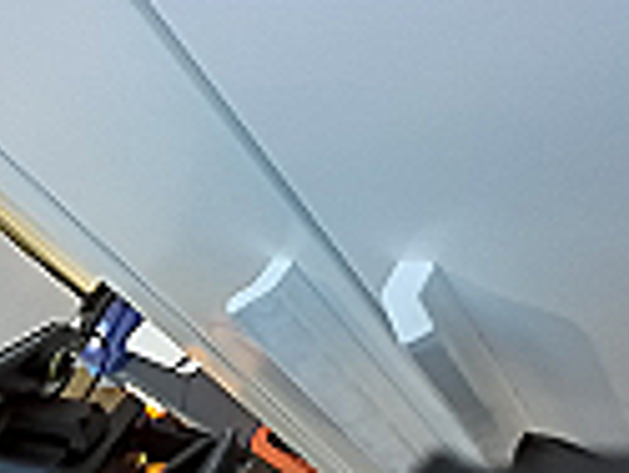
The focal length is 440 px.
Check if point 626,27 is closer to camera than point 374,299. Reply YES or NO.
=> YES.
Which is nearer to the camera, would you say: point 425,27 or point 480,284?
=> Point 425,27.
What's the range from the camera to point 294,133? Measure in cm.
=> ~12.6 cm.
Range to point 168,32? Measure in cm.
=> ~12.3 cm.
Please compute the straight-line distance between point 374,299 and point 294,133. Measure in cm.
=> ~7.3 cm.
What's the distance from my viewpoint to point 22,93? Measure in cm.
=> ~21.6 cm.
